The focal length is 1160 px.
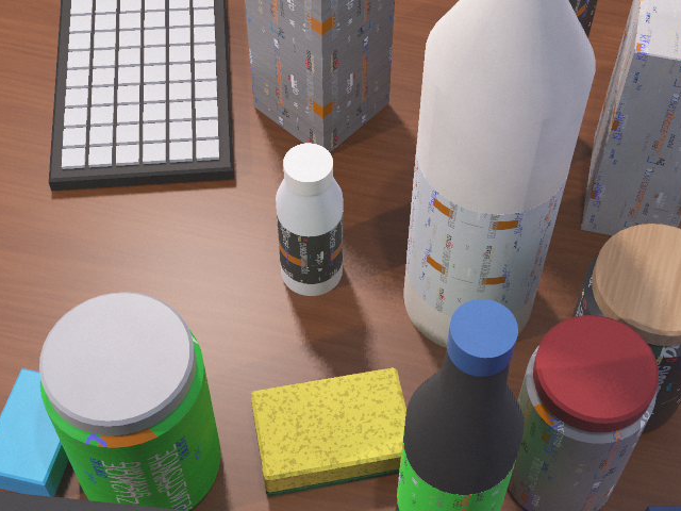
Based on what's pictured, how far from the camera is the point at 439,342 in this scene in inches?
30.09

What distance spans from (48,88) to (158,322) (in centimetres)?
34.0

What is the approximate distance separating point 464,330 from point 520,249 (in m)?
0.175

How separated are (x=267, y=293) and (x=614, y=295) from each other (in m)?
0.250

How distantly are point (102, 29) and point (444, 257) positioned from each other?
37.2 cm

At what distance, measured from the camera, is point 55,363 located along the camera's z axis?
23.87 inches

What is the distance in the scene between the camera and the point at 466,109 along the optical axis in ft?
1.888

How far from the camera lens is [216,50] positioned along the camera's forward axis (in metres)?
0.896

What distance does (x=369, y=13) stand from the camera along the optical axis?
0.781 m

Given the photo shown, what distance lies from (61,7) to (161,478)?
0.439 metres

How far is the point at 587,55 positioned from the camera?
1.910ft

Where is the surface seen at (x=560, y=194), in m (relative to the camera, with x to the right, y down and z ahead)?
(0.124, -0.035, 0.654)

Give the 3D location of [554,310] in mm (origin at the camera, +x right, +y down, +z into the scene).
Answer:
(145, 37, 783)

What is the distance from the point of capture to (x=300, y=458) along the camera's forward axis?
2.271 feet

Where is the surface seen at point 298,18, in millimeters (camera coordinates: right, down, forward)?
(-27, -154, 757)

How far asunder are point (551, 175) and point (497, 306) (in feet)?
0.436

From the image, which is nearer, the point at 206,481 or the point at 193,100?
the point at 206,481

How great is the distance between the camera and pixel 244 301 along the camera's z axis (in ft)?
2.579

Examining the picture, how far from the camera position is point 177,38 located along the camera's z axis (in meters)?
0.899
